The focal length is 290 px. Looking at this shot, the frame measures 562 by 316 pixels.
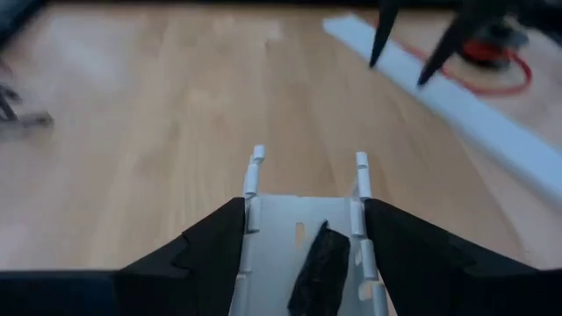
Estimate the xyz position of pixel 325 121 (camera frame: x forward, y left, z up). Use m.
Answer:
(0.272, -0.040, 0.037)

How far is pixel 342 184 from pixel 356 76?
15.6cm

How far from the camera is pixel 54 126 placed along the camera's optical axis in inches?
9.64

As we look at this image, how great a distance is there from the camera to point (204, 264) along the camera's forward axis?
0.06m

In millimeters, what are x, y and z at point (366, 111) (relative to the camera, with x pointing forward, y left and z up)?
(287, -84, 50)

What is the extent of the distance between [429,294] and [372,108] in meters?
0.24

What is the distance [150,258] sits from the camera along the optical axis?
6.2cm

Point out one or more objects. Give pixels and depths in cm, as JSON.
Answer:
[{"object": "dark strip", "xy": [318, 264], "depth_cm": 9.6}]

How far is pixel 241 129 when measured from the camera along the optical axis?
25.8 cm

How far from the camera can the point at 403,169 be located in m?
0.24

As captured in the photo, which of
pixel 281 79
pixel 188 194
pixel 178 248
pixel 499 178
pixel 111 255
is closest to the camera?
pixel 178 248

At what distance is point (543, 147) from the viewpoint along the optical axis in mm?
269

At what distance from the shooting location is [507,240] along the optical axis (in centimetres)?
20.0

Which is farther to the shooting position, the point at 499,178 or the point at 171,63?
the point at 171,63

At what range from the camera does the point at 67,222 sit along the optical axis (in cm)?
19.0

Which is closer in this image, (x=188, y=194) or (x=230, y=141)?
(x=188, y=194)

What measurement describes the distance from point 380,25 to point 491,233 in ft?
0.57

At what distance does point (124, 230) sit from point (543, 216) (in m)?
0.31
